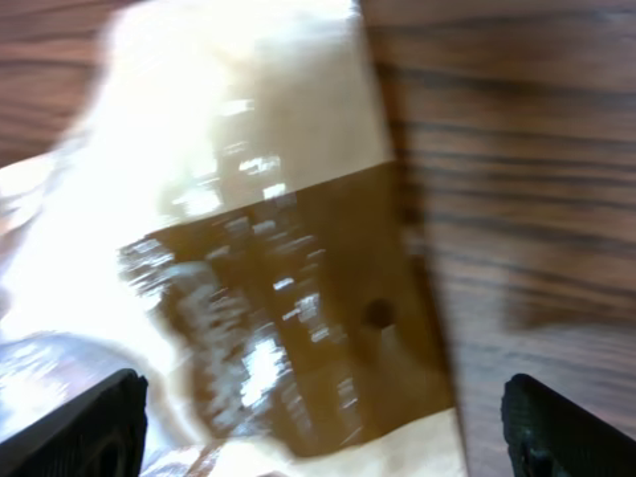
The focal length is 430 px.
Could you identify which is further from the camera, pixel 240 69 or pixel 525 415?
pixel 240 69

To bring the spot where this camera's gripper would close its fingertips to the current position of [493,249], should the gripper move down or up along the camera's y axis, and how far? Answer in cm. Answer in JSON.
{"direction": "up", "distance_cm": 3.2}

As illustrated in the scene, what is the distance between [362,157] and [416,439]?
3.36 inches

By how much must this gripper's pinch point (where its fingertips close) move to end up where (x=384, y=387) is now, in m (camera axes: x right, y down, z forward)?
(0.016, 0.008, 0.028)

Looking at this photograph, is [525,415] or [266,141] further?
[266,141]

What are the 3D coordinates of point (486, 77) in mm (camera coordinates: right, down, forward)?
(36, -34, 89)

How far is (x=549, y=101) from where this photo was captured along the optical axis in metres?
0.09

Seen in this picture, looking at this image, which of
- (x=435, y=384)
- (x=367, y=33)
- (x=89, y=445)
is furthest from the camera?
(x=435, y=384)

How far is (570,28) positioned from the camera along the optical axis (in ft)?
0.26

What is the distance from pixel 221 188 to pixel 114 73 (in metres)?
0.04

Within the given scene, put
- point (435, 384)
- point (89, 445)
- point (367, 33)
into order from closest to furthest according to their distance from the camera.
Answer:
point (89, 445) → point (367, 33) → point (435, 384)

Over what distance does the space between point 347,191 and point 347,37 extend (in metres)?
0.04

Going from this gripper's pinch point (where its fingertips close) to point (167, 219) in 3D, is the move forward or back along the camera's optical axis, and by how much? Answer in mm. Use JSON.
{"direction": "forward", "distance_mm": 24}

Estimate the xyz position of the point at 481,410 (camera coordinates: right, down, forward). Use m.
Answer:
(0.046, 0.048, 0.119)

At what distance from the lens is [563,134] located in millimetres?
87

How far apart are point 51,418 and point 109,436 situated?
1.2 centimetres

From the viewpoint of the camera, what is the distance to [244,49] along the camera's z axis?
0.10 m

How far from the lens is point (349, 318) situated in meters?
0.12

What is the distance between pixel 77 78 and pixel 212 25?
51mm

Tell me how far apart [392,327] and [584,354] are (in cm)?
4.8

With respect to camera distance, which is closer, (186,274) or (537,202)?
(537,202)

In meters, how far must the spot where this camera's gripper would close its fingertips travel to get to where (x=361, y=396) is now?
0.03

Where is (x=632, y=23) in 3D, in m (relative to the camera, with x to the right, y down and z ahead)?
(0.059, -0.040, 0.077)

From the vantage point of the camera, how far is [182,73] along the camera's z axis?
11.1 cm

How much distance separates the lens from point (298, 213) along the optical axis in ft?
0.36

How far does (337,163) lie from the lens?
106 millimetres

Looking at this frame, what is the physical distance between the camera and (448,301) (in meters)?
0.11
